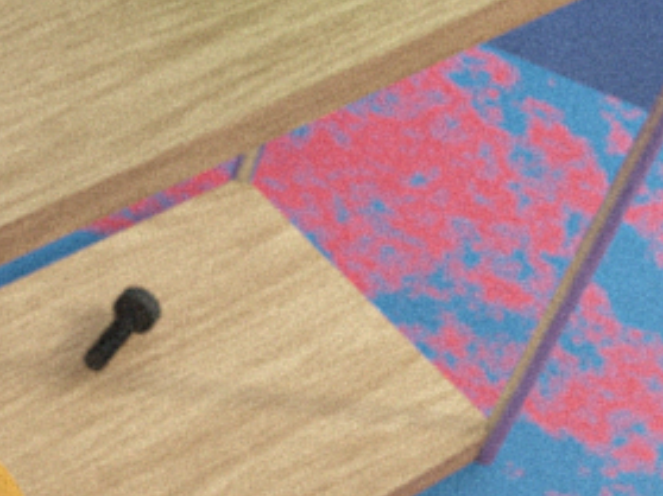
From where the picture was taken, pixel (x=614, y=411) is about 45.8 inches away.
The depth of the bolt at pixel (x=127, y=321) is 42.3 inches.
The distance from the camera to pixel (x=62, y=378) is 41.9 inches.
